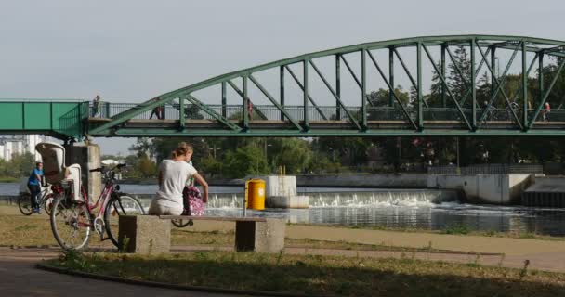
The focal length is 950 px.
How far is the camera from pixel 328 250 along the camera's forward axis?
15.0 meters

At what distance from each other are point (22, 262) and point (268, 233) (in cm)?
352

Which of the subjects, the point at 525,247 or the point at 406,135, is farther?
the point at 406,135

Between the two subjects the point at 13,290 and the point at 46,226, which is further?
the point at 46,226

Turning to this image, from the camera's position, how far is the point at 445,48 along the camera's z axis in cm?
6894

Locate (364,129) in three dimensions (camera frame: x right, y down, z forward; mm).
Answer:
(5475, -1268, 63500)

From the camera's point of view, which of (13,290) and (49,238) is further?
(49,238)

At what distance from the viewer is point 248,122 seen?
60250 millimetres

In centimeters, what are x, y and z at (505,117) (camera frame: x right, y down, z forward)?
(1869, -260, 7975)

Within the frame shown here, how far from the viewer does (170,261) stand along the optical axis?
12.0m

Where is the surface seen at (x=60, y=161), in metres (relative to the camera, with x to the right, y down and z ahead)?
(-3.19, 0.18, 13.72)

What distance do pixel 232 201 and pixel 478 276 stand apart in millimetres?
48606

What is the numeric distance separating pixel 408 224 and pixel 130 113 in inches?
835

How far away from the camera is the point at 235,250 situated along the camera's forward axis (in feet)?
45.3

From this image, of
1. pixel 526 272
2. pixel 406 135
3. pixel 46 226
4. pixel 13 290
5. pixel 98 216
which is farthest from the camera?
pixel 406 135

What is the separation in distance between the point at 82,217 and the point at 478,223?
114ft

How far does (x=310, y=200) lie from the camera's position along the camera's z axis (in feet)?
206

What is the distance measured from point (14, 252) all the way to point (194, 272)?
381 cm

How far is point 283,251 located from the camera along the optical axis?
1320 cm

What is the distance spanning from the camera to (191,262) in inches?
471

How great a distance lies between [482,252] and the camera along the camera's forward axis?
1530 cm

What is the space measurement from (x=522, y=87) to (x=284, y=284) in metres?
64.7

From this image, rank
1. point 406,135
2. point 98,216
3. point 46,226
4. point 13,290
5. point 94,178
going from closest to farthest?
1. point 13,290
2. point 98,216
3. point 46,226
4. point 94,178
5. point 406,135
